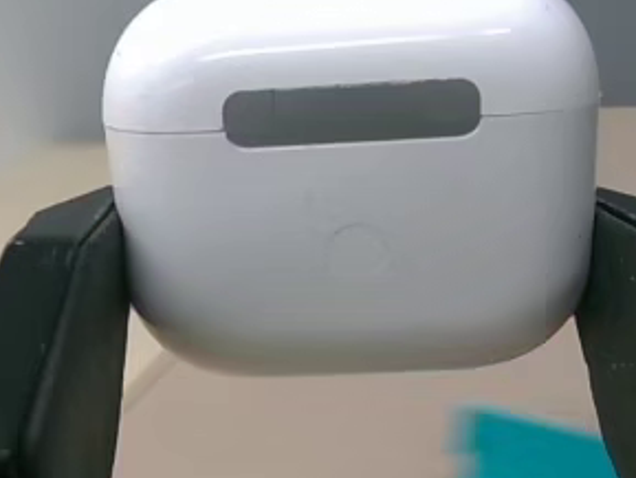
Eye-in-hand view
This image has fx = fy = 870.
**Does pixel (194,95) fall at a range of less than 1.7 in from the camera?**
no

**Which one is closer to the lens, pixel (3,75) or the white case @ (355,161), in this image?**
The white case @ (355,161) is closest.

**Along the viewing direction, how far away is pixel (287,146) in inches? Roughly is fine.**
About 3 in.

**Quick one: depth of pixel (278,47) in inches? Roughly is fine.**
Roughly 3 in.

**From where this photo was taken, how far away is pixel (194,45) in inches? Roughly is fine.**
It's roughly 3 in from the lens.

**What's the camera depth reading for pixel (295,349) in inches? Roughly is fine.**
It's roughly 4 in from the lens.

